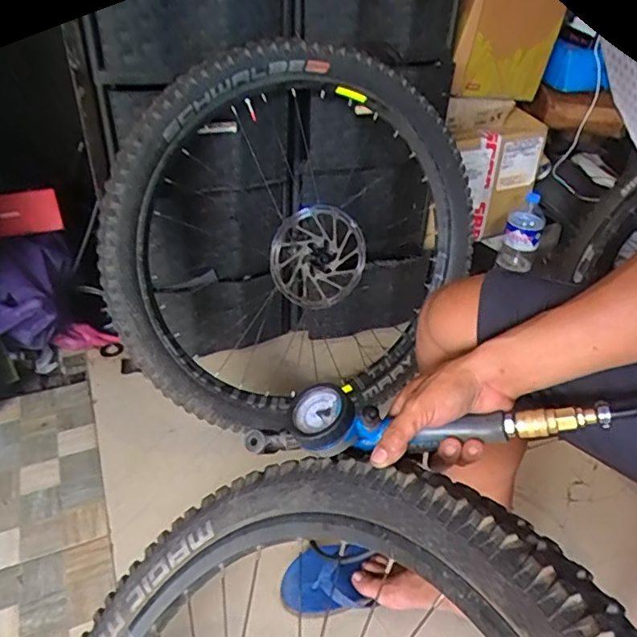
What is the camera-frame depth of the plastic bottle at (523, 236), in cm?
137.6
